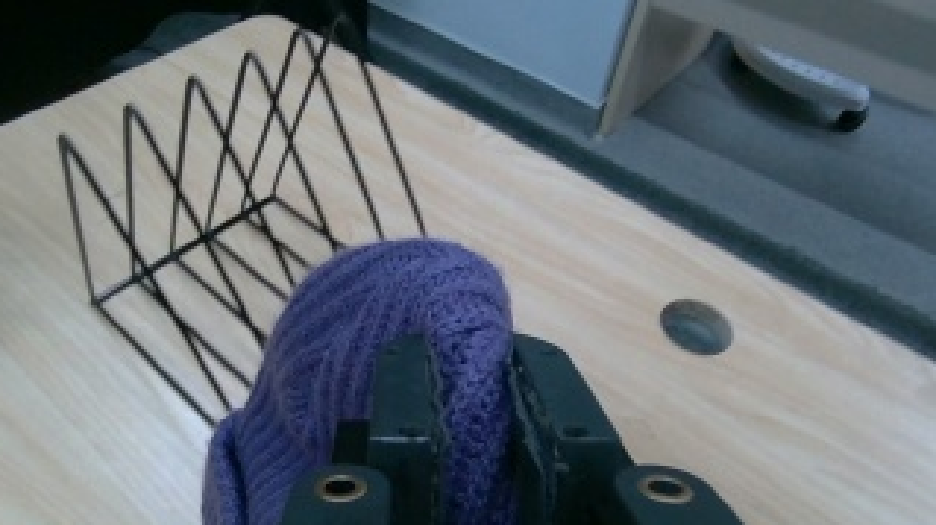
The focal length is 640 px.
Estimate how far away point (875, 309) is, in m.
1.246
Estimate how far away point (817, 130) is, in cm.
160.0
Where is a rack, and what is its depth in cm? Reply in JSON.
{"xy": [221, 224], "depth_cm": 47.8}
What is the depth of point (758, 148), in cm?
154.8
